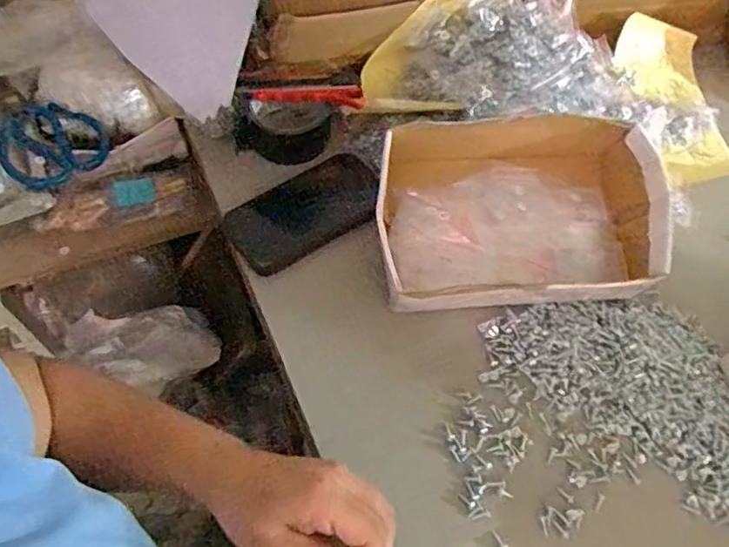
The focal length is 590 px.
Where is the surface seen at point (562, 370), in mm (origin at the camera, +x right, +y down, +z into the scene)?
(175, 86, 525)

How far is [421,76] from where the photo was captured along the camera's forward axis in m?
0.662

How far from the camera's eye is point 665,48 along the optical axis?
760mm

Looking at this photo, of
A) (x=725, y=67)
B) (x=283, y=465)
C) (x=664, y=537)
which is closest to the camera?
(x=283, y=465)

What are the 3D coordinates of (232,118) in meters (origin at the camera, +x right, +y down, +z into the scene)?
(-0.143, -0.169, 0.643)

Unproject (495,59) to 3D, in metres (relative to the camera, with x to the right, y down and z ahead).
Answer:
(0.139, -0.228, 0.633)

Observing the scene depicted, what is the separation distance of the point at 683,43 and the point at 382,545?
2.428 feet

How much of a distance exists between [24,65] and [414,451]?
0.574m

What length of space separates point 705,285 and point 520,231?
0.649 ft

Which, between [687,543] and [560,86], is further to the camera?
[560,86]

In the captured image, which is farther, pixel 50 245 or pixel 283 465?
pixel 50 245

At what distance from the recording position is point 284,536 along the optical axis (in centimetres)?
34.1

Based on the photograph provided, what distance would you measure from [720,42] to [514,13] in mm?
316

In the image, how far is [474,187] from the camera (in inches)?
23.14

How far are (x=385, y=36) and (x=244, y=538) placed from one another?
52.3 cm

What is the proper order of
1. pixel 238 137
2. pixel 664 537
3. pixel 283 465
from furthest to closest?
pixel 238 137 → pixel 664 537 → pixel 283 465

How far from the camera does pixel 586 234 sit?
1.895 ft

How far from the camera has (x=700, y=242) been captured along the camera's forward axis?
61.7 centimetres

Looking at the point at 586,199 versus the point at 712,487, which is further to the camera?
the point at 586,199

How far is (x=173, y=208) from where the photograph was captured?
0.688 m

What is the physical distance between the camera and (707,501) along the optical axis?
0.482 metres

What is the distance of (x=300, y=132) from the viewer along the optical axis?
25.87 inches

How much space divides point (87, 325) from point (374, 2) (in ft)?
2.024
